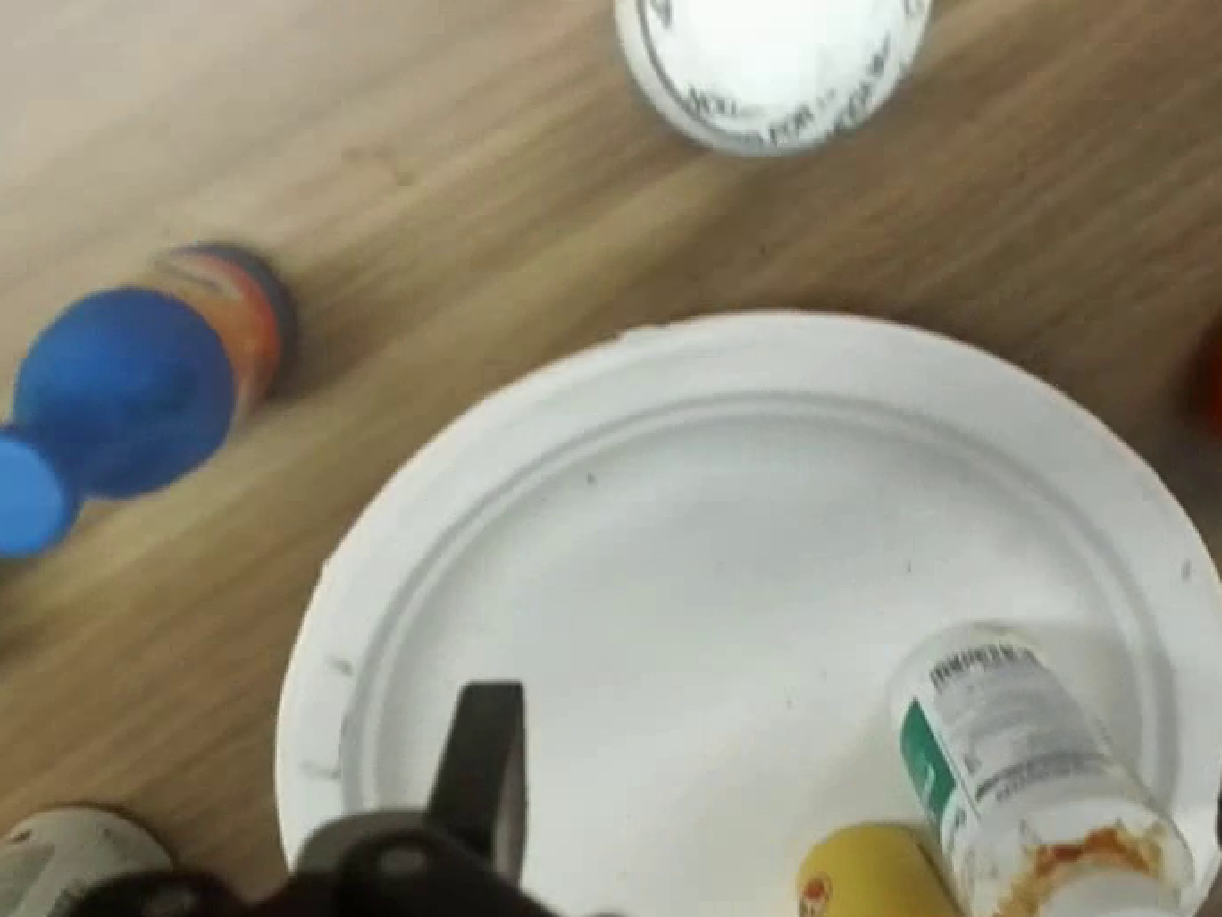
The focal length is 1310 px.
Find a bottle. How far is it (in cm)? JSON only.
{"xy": [1067, 858], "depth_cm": 23.5}
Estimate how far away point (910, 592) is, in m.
0.300
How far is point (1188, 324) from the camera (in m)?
0.279
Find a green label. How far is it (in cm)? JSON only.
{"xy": [917, 742], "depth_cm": 28.6}
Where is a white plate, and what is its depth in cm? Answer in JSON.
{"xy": [774, 487], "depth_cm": 28.8}
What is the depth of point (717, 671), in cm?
30.7
